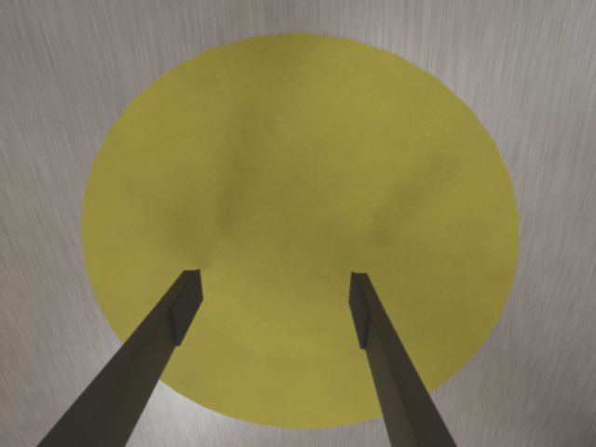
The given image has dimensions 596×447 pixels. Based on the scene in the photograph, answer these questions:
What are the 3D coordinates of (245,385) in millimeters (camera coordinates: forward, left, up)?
(200, 34, -105)

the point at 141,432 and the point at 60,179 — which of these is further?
the point at 141,432

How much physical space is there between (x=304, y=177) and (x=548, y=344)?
0.186 metres

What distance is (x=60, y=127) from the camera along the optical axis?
15.8 centimetres

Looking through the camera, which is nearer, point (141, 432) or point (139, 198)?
point (139, 198)

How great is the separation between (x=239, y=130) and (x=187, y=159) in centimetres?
3.0

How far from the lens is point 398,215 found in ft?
0.534

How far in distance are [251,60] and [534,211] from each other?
0.530ft

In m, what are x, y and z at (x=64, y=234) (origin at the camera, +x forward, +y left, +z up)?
(0.179, 0.136, -0.006)

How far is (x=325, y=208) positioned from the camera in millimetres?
163

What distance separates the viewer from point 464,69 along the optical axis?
14.2cm

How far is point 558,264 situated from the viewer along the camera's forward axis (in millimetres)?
173

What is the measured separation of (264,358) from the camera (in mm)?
199

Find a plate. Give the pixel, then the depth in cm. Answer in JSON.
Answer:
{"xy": [292, 219], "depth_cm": 16.6}

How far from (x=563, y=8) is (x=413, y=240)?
11.9 cm

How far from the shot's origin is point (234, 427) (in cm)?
22.9

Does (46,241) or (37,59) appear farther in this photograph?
(46,241)

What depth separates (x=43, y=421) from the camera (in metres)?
0.235
